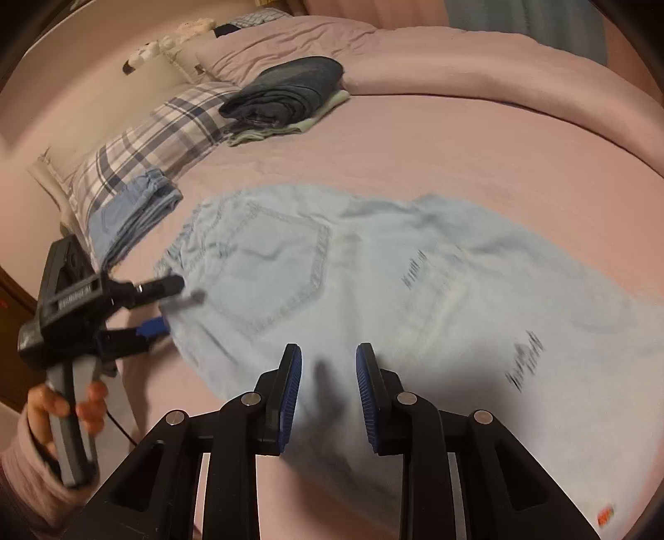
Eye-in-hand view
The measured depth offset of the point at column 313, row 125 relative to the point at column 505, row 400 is 31 cm.
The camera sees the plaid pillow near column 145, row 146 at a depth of 45 cm.
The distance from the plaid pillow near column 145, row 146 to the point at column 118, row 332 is 54 cm.
